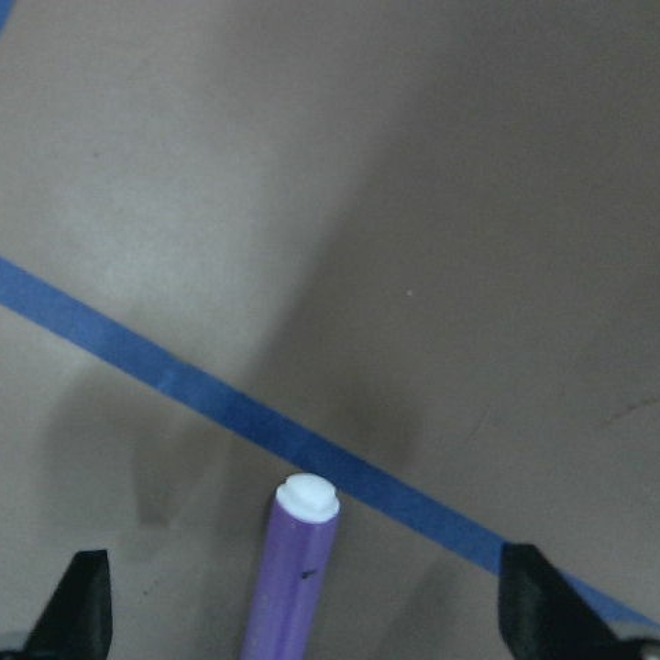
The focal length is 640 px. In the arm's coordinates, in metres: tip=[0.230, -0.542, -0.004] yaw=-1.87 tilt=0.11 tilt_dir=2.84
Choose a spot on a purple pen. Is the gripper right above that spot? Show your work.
Purple pen: pixel (292, 585)
Spot straight below the gripper: (300, 561)
Error right in the image ~ -0.002 m
Error up in the image ~ -0.001 m
Image right, in the arm's axes = (cos(yaw), sin(yaw)) = (cos(-1.87), sin(-1.87)) = (-0.295, -0.956)
Image up, in the arm's axes = (-sin(yaw), cos(yaw)) = (0.956, -0.295)
Move = error right * image right + error up * image up = -0.002 * (-0.295, -0.956) + (-0.001) * (0.956, -0.295) = (0.000, 0.002) m
Target = tip + move = (0.230, -0.542) + (0.000, 0.002) = (0.230, -0.540) m
Distance to move = sqrt(0.000**2 + 0.002**2) = 0.002 m
Lined up (within 0.02 m)? 0.002 < 0.02, so yes
